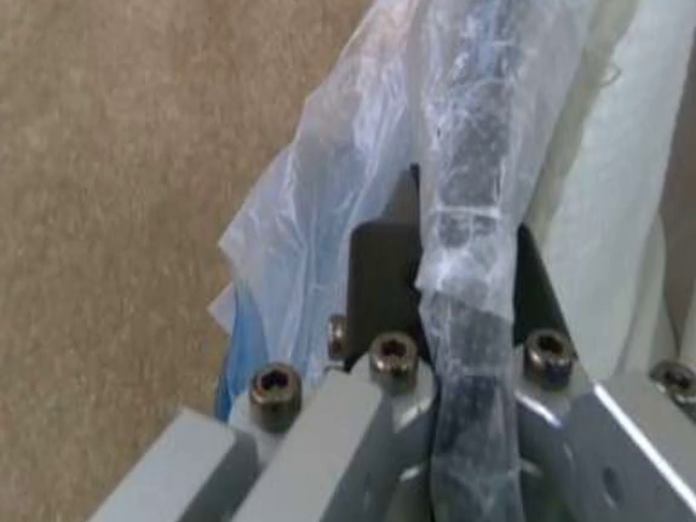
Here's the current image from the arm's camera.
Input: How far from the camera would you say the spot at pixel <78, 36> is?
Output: 19.1in
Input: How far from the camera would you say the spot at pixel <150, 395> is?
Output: 15.8in
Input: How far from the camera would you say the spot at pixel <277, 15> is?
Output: 20.2in
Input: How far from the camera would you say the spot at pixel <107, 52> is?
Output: 19.0in
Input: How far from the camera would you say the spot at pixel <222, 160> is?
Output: 18.2in
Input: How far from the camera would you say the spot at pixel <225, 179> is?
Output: 18.0in
